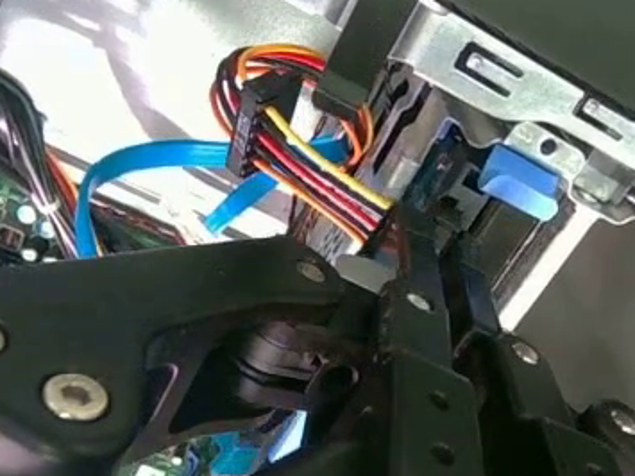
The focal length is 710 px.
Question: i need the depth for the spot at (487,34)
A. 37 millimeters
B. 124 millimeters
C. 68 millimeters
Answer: B

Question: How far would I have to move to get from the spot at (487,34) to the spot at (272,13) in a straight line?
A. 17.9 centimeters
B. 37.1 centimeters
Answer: A

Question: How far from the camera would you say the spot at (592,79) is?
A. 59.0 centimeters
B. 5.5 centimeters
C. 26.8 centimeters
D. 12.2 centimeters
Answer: D

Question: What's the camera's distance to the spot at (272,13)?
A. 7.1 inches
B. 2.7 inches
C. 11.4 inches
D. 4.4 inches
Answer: C

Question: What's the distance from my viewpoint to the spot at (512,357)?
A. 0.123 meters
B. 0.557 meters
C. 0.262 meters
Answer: A

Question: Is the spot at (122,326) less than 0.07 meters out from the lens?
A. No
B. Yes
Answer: A

